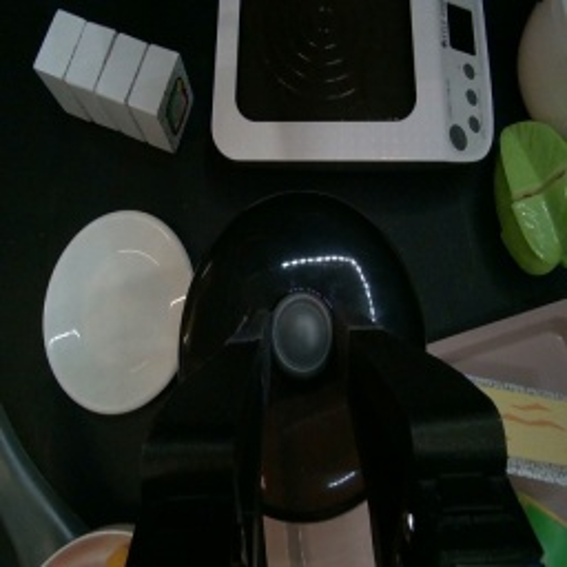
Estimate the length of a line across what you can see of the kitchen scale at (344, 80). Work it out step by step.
Physical span ≈ 17.9 cm
Edge pixels: (215, 81), (488, 81)
Apparent span = 488 - 215 = 273 px
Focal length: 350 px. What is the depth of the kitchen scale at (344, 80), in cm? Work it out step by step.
Distance = focal length × physical span / apparent span = 350 × 17.9 / 273 = 22.9 cm
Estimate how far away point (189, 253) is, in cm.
24.6
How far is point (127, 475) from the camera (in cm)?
22.0
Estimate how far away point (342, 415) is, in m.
0.13
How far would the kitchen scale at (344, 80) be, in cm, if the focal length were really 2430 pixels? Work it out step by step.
Distance = focal length × physical span / apparent span = 2430 × 17.9 / 273 = 159.3 cm
